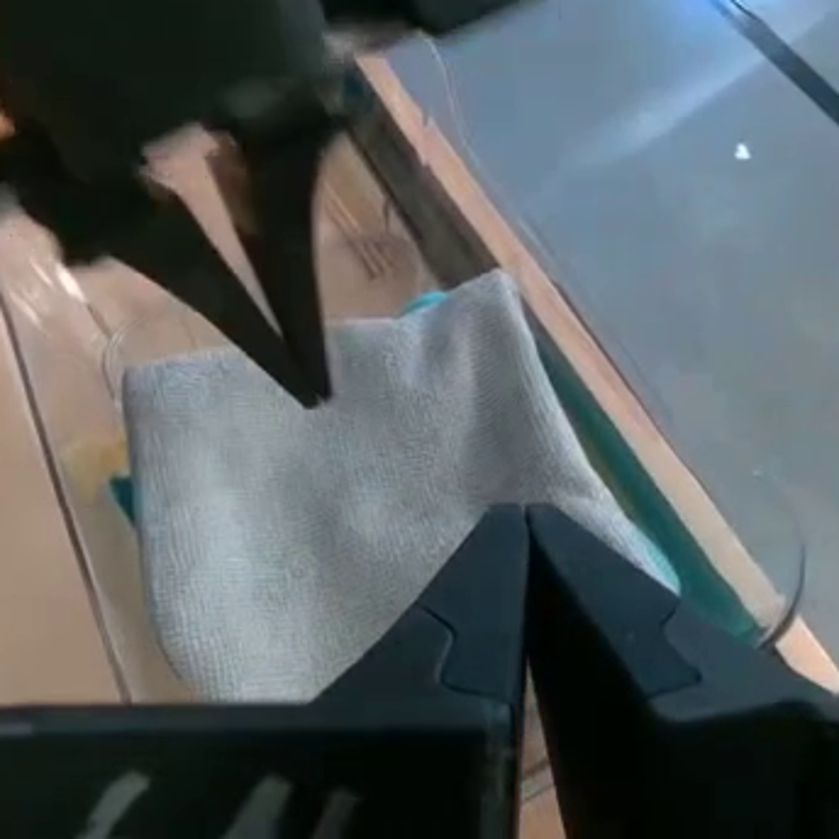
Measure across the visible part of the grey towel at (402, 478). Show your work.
Actual span ≈ 13.9 cm
Edge pixels: (140, 555), (573, 429)
Apparent span = √((573 - 140)² + (555 - 429)²) = 451 px
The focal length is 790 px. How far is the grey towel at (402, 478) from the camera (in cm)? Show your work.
Depth = focal length · actual span / apparent span = 790 · 13.9 / 451 = 24.3 cm
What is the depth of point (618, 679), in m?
0.06
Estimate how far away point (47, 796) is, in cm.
3.6
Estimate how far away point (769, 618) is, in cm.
29.9
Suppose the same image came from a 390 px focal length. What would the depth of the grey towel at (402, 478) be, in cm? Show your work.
Depth = focal length · actual span / apparent span = 390 · 13.9 / 451 = 12.0 cm
